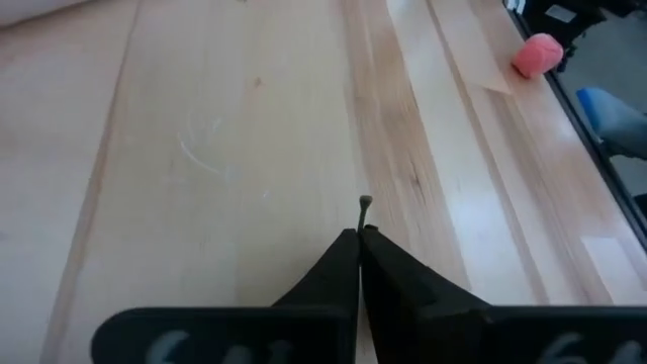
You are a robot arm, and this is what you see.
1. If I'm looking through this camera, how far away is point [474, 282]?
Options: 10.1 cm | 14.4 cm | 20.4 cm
14.4 cm
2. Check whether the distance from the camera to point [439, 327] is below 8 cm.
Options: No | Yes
Yes
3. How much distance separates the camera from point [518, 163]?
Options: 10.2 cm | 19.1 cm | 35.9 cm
19.1 cm
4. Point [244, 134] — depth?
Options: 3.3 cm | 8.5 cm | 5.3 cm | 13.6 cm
13.6 cm
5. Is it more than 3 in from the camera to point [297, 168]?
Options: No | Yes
Yes
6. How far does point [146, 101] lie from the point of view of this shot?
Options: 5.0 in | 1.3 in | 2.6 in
5.0 in
